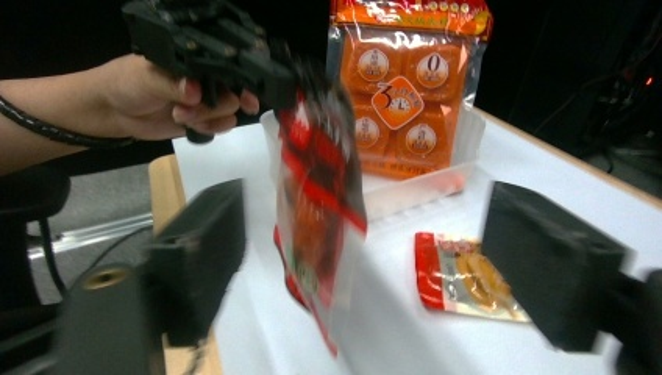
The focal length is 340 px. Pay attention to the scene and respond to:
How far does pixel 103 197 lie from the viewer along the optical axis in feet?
4.64

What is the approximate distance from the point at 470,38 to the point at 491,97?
1302 mm

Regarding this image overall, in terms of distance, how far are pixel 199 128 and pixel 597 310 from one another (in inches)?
10.48

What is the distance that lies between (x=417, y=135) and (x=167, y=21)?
0.945 ft

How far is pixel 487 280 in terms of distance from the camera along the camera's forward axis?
294 mm

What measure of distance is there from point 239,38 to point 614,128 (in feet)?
6.56

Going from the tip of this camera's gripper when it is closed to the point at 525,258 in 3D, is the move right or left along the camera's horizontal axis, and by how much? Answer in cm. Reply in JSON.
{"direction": "right", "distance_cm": 3.7}

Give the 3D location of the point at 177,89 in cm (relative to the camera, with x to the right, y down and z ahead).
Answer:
(-10.5, -6.6, 23.1)

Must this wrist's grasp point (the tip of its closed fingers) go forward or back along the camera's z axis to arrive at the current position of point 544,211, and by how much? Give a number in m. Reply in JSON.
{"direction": "back", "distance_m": 0.035}

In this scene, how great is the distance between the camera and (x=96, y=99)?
26.8 cm

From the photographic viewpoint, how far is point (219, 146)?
513 millimetres

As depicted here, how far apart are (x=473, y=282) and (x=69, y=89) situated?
1.221 ft

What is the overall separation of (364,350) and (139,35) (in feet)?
0.89

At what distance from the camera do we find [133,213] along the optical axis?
1345mm

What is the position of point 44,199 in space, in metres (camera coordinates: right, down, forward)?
(-0.310, 0.013, 0.365)

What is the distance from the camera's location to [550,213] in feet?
0.25

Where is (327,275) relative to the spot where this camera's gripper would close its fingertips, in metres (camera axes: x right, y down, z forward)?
(-0.011, 0.041, 0.070)

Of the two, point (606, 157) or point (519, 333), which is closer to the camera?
point (519, 333)

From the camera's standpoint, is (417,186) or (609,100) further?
(609,100)

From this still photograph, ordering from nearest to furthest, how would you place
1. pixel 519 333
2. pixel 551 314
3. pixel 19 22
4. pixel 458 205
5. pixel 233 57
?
pixel 551 314 → pixel 233 57 → pixel 519 333 → pixel 458 205 → pixel 19 22

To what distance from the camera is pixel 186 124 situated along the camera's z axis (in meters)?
0.26

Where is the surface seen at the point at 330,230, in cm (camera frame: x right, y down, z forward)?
(0.0, 2.2, 17.5)

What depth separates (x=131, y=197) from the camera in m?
1.42

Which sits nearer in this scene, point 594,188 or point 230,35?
point 230,35

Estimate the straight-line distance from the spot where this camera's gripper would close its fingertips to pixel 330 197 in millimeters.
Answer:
59

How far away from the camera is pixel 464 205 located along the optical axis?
0.40 meters

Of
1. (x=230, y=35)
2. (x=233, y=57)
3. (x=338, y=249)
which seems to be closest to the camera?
(x=338, y=249)
